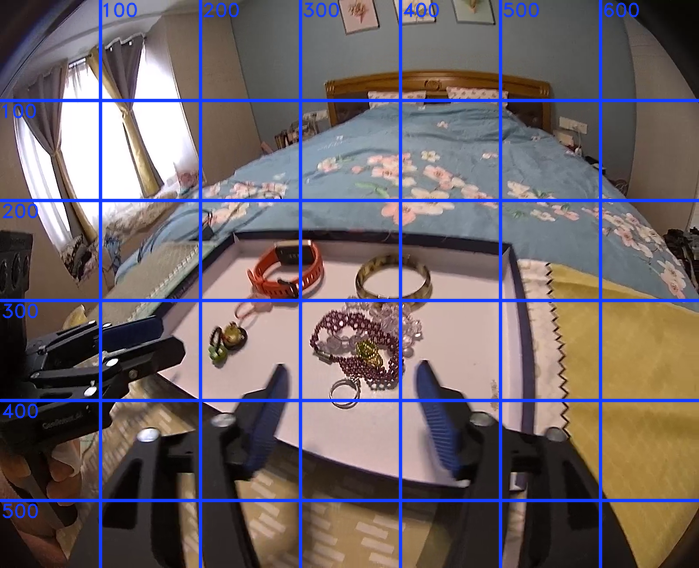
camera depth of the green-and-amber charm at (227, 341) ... 19.4 centimeters.
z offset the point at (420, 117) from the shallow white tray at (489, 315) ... 117.9 centimeters.
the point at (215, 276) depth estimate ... 27.5 centimeters.
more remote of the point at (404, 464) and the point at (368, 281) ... The point at (368, 281).
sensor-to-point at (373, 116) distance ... 149.7 centimeters.
